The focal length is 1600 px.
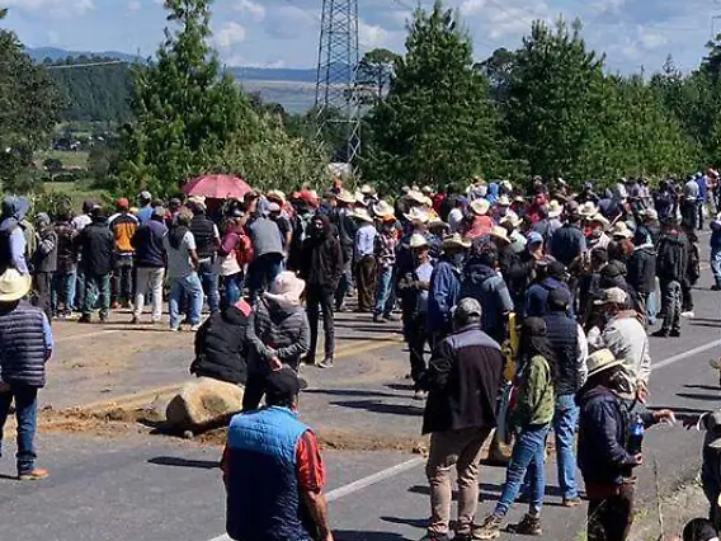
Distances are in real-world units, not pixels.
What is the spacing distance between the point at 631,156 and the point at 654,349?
122 feet

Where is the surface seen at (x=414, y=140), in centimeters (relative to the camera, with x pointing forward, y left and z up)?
(4627, -156, 376)

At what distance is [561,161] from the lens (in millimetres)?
49880

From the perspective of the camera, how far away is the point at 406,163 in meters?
46.2

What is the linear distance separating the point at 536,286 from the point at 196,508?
4.01 metres

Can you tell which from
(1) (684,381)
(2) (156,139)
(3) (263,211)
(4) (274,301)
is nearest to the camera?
(4) (274,301)

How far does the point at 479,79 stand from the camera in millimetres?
47052

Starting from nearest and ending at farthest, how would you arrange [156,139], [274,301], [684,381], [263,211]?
[274,301] → [684,381] → [263,211] → [156,139]

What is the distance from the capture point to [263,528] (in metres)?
8.19

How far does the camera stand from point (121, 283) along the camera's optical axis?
2564 centimetres

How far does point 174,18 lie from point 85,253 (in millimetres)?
19761

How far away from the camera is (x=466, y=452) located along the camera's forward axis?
440 inches

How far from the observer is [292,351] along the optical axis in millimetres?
13519

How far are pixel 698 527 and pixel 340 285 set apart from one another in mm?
16271

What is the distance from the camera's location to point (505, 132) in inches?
2010

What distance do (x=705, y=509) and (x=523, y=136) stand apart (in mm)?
38427

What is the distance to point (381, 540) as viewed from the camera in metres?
11.5

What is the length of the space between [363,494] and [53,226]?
1240cm

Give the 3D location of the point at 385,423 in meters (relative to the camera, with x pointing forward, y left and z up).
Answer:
(15.97, -0.25, -1.52)

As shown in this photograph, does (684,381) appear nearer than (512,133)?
Yes

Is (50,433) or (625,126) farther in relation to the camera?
(625,126)

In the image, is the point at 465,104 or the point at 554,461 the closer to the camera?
the point at 554,461

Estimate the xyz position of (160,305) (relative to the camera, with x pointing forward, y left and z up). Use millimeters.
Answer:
(23965, 2934, -516)
